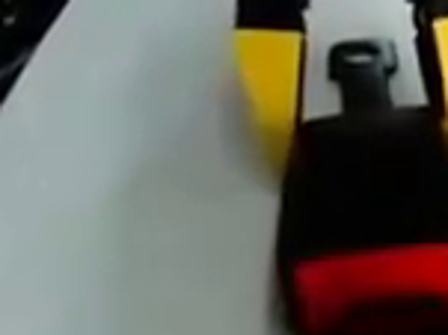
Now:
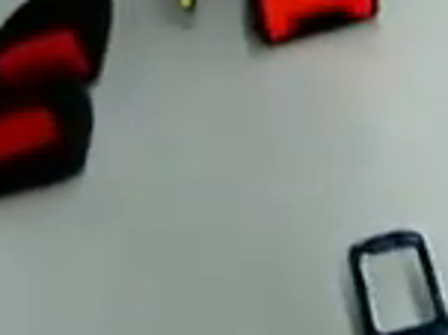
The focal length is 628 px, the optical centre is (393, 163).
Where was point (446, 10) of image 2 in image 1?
out of view
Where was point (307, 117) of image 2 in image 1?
out of view
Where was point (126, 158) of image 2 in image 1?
out of view
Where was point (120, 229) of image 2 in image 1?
out of view
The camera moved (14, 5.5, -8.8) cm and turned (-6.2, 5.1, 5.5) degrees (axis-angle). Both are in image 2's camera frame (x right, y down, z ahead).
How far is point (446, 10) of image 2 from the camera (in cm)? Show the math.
Same point in image 1: out of view, so can't triangulate
Depth by eye: about 25.3 cm
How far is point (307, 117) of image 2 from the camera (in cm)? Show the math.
Same point in image 1: out of view, so can't triangulate
Depth by eye: about 21.7 cm
